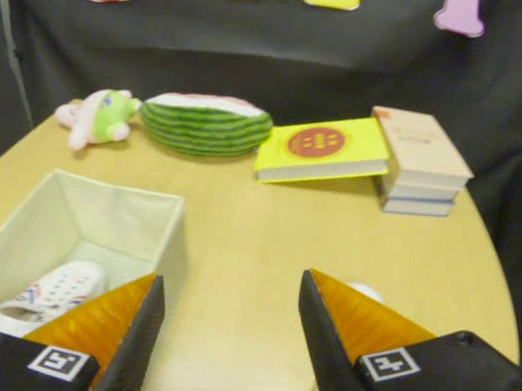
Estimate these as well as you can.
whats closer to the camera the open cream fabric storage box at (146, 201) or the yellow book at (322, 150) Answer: the open cream fabric storage box
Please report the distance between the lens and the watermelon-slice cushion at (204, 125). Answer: 63.6 cm
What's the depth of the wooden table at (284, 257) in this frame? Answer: 48.6 cm
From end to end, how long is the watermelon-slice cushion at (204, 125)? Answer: 27.9 cm
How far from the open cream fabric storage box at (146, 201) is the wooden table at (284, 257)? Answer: 25.6 cm
